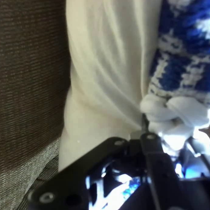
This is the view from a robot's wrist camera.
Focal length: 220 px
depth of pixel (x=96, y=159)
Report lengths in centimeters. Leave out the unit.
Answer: 10.6
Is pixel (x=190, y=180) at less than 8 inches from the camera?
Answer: yes
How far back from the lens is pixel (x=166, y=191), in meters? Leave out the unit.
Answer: 0.077
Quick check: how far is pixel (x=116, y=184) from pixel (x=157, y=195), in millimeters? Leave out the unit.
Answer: 50
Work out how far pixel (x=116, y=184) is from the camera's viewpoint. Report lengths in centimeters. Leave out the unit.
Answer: 12.1
